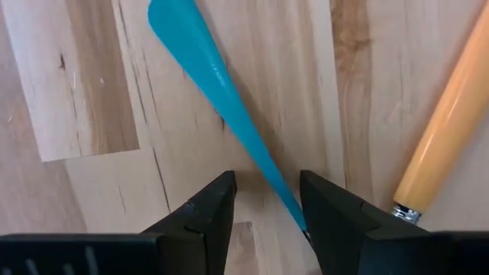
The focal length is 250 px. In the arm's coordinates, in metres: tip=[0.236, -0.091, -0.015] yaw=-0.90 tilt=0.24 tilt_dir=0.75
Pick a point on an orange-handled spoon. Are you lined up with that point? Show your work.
Orange-handled spoon: pixel (442, 131)
Going straight down, the gripper lands at: (268, 182)
Error right in the image ≈ 0.070 m
Error up in the image ≈ 0.024 m
Image right, in the arm's axes = (cos(yaw), sin(yaw)) = (cos(-0.90), sin(-0.90)) = (0.622, -0.783)
Image up, in the arm's axes = (-sin(yaw), cos(yaw)) = (0.783, 0.622)
Move = error right × image right + error up × image up = 0.070 × (0.622, -0.783) + 0.024 × (0.783, 0.622) = (0.062, -0.040) m
Goal = tip + move = (0.236, -0.091) + (0.062, -0.040) = (0.298, -0.131) m
Length of the move = √(0.062² + (-0.040)²) = 0.074 m
Lined up (within 0.02 m)? 0.074 ≥ 0.02, so no
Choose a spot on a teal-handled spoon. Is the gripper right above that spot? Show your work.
Teal-handled spoon: pixel (214, 76)
Going straight down, the gripper lands at: (268, 182)
Error right in the image ≈ -0.022 m
Error up in the image ≈ 0.044 m
Image right, in the arm's axes = (cos(yaw), sin(yaw)) = (cos(-0.90), sin(-0.90)) = (0.622, -0.783)
Image up, in the arm's axes = (-sin(yaw), cos(yaw)) = (0.783, 0.622)
Move = error right × image right + error up × image up = -0.022 × (0.622, -0.783) + 0.044 × (0.783, 0.622) = (0.021, 0.045) m
Goal = tip + move = (0.236, -0.091) + (0.021, 0.045) = (0.257, -0.046) m
Length of the move = √(0.021² + 0.045²) = 0.050 m
Lined up (within 0.02 m)? 0.050 ≥ 0.02, so no
